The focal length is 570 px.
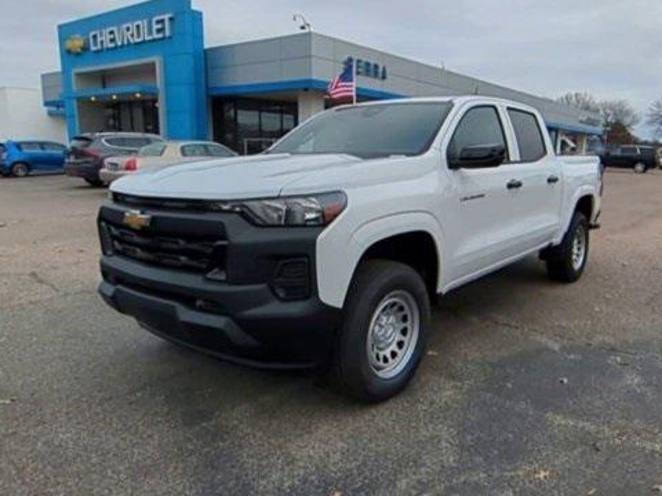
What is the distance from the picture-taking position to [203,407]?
352 cm

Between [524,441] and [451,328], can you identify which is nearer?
[524,441]

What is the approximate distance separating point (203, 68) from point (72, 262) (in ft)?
63.3

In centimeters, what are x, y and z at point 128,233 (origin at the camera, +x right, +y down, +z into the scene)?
(-122, -9, 349)

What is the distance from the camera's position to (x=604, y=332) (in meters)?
4.81

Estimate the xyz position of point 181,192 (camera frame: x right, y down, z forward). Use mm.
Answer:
(-818, -306, 3141)

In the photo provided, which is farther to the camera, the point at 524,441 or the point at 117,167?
the point at 117,167

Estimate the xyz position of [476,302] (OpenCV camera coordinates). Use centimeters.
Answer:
(146, 55, 566)

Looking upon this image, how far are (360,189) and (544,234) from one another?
2.90 m

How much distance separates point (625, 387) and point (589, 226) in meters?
3.42

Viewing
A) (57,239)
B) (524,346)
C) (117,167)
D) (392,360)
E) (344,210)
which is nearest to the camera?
(344,210)

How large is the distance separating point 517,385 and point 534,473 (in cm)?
102

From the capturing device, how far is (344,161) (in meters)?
3.52

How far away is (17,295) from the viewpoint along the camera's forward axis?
5.91 metres

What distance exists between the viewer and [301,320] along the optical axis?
2.88 metres

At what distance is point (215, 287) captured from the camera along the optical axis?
2.94m

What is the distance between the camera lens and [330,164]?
3.44m

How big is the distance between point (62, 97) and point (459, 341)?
106ft

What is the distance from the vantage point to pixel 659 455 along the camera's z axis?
9.67 ft

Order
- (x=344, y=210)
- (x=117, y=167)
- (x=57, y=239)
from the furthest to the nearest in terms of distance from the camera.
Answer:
(x=117, y=167) → (x=57, y=239) → (x=344, y=210)

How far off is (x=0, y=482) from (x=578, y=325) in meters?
4.41

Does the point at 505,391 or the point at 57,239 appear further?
the point at 57,239

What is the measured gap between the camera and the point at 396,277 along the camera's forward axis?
3.41 metres
